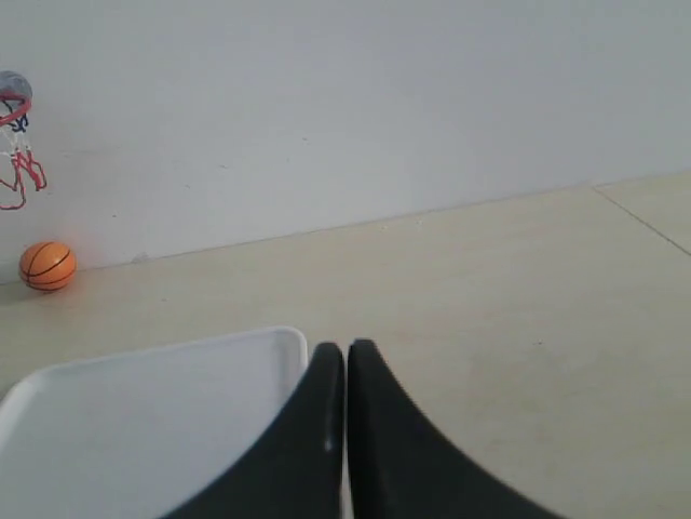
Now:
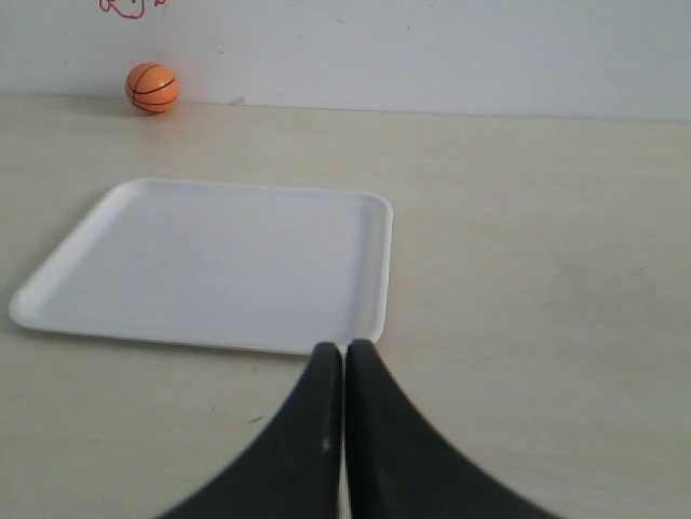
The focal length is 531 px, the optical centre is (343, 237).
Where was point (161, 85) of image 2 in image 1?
[56, 262]
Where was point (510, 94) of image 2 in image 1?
[394, 199]
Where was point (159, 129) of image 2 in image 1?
[60, 306]
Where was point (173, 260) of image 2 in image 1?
[86, 452]
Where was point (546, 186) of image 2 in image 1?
[443, 279]
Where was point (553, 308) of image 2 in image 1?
[471, 405]
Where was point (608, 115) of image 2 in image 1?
[483, 199]
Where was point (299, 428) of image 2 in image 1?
on the gripper
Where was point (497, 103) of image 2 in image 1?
[385, 208]
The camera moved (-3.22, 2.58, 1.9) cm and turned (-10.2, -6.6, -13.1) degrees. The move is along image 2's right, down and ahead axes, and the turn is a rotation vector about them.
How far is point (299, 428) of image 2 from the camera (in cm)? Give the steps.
Same point in image 1: it moves with the camera, so can't triangulate
Depth ≈ 8.0 cm
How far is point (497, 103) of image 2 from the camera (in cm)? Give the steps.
Same point in image 1: (385, 208)
Lens distortion: small
With the camera's turn undone = (385, 208) rotated by (10.2, 6.6, 13.1) degrees = (466, 129)
Disparity in x = 466 - 497 = -31 px
Pixels from centre = 466 - 343 = 123 px
Depth = (focal length · move right - pixels from centre · move ahead) / disparity = (531 · (-3.22) - 123 · 1.9) / (-31) = (-1709.82 - 233.7) / (-31) = -1943.52 / (-31) = 62.7 cm
